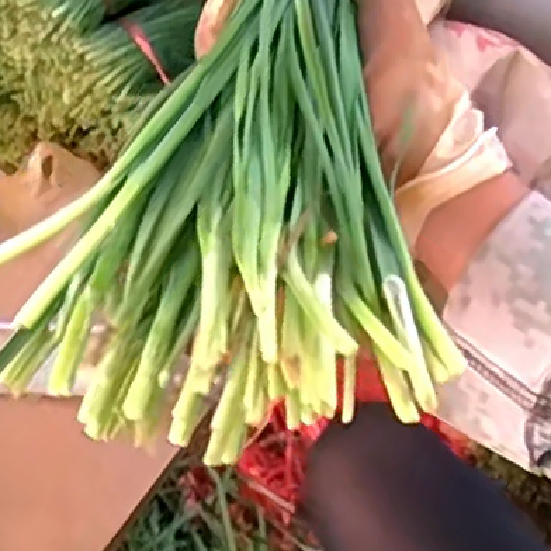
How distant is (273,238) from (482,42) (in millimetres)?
780

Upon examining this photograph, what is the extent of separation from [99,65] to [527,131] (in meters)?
0.52

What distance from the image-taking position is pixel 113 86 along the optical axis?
944mm

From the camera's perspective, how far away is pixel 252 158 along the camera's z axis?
297 millimetres

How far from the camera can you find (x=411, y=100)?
0.38m

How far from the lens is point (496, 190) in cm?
37.9

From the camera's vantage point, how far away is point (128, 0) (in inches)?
41.39

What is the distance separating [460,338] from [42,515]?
35.7 cm

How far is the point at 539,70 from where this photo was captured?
0.98 metres

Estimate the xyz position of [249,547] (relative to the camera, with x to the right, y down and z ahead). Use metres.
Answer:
(-0.020, 0.196, 0.638)

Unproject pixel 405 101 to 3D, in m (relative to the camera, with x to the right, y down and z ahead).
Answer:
(0.059, -0.080, 0.381)

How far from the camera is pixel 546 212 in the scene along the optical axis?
0.38 metres

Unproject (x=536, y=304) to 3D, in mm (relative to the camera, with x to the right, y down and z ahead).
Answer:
(111, 11, 367)

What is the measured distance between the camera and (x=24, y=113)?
3.492 ft

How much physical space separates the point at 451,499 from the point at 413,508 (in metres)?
0.02

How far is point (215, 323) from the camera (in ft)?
0.92

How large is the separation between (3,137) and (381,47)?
84.1 centimetres

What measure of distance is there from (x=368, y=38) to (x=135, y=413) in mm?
198
